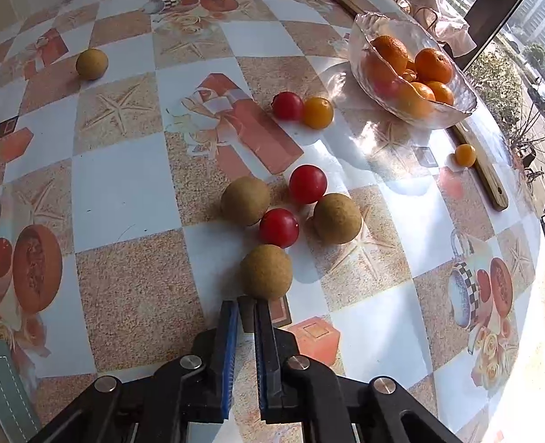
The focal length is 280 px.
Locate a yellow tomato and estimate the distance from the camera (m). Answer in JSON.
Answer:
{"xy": [318, 111], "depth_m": 0.169}

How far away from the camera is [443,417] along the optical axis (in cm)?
12.9

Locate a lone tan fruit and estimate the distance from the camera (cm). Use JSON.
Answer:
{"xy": [92, 64], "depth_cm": 14.9}

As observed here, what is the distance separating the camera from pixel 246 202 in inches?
5.14

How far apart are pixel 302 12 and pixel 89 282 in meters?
0.328

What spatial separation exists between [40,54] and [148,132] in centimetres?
19.8

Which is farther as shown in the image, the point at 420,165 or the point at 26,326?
the point at 420,165

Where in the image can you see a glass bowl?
(370, 74)

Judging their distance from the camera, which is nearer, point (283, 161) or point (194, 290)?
point (194, 290)

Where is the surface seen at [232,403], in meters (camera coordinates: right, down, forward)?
(-0.018, 0.090, 0.114)

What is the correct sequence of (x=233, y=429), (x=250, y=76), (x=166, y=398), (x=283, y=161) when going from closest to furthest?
(x=166, y=398) → (x=233, y=429) → (x=283, y=161) → (x=250, y=76)

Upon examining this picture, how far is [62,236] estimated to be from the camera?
123mm

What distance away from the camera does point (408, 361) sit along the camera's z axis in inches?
5.46

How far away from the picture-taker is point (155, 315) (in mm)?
122

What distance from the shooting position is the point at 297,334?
0.133m

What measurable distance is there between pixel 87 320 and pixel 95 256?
0.035 metres

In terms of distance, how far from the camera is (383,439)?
45 millimetres

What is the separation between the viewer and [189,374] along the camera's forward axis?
0.065 metres

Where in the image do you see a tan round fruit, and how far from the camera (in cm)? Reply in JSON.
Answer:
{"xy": [265, 272], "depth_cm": 11.9}

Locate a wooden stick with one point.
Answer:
(485,178)

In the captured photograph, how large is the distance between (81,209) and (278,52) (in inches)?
7.66

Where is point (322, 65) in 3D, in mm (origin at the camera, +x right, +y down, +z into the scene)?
(46, -135, 211)
